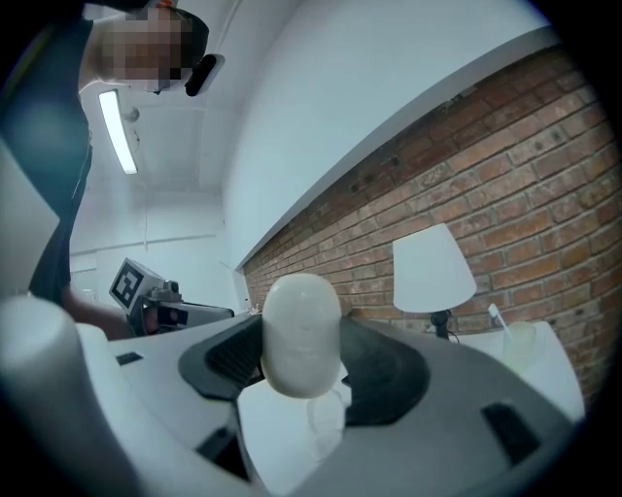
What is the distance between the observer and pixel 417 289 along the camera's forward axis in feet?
0.884

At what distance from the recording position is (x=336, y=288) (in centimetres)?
73.0

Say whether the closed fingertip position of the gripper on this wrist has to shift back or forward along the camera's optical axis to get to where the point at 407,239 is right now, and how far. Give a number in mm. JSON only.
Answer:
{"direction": "forward", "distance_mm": 201}

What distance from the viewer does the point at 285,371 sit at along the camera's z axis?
8.2 centimetres

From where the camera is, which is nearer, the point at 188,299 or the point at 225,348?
the point at 225,348

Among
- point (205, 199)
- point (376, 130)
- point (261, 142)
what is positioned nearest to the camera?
point (376, 130)

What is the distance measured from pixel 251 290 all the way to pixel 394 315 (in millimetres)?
2010

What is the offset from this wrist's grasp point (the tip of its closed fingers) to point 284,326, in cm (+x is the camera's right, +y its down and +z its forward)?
(-0.6, -0.4, -2.1)

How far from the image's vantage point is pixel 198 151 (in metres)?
1.556

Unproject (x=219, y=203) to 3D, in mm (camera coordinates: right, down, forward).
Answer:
(-1603, -830, 2438)

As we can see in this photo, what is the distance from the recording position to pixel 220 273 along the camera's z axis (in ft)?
7.041

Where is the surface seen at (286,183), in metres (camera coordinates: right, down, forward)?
(-0.103, -0.336, 0.731)

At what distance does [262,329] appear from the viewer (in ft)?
0.293

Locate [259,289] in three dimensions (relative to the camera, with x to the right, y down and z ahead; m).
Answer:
(-0.587, 0.523, 1.764)

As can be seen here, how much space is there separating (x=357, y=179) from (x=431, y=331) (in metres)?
0.643

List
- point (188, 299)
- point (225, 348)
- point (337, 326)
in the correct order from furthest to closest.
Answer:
point (188, 299) → point (337, 326) → point (225, 348)

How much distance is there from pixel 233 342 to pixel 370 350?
0.069 meters

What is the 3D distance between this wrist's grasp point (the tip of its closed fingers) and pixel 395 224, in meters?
0.504

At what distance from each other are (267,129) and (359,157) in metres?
0.759

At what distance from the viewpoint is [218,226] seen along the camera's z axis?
7.642 ft

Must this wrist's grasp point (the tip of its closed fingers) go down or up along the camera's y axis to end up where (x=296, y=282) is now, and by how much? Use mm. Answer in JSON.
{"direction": "up", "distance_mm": 30}

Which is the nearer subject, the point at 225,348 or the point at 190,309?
the point at 225,348

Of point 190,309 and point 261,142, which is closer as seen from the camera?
point 190,309

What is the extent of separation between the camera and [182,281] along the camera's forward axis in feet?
5.912

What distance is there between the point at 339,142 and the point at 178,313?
611mm

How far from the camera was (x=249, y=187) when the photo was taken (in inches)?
46.47

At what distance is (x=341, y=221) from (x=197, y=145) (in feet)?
7.132
